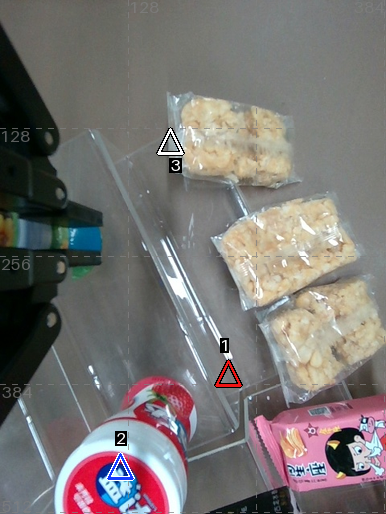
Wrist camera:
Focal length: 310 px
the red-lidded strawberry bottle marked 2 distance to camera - 126 millimetres
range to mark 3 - 251 millimetres
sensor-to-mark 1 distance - 287 millimetres
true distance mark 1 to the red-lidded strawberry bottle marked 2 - 174 millimetres
